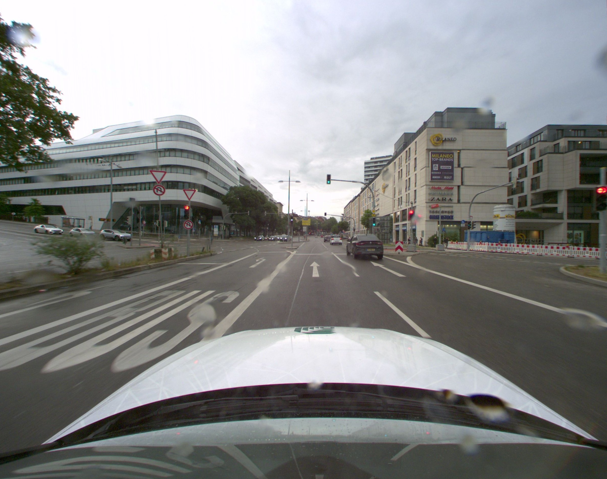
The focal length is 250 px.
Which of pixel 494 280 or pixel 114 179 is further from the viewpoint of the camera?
pixel 114 179

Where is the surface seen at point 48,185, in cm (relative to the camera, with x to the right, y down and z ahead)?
(-6926, -1468, 6881)

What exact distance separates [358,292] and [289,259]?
9.10m

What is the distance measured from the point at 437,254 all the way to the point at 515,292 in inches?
531

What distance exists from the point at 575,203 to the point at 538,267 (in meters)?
50.1

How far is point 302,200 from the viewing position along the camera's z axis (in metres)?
76.0

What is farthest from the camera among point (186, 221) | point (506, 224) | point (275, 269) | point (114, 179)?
point (114, 179)

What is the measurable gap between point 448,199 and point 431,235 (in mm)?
7062

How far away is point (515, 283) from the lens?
7349 millimetres

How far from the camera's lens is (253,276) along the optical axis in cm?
951

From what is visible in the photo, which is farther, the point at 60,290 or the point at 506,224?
the point at 506,224

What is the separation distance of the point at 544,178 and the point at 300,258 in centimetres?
5427

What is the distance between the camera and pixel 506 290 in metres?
6.41

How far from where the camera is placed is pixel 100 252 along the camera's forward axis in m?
9.84

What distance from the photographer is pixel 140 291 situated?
22.9 feet

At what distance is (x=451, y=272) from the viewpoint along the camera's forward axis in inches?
381

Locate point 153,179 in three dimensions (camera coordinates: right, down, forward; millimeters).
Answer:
(-7965, -3162, 13283)

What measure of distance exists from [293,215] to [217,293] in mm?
21909

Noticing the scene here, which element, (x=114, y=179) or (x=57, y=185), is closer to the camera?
(x=114, y=179)

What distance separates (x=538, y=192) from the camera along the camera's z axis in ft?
153

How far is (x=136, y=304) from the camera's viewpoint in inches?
227

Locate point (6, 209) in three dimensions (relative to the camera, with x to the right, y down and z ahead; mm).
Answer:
(-84149, -8384, 72410)

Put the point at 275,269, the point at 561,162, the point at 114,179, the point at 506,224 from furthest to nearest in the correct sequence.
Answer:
the point at 114,179
the point at 561,162
the point at 506,224
the point at 275,269
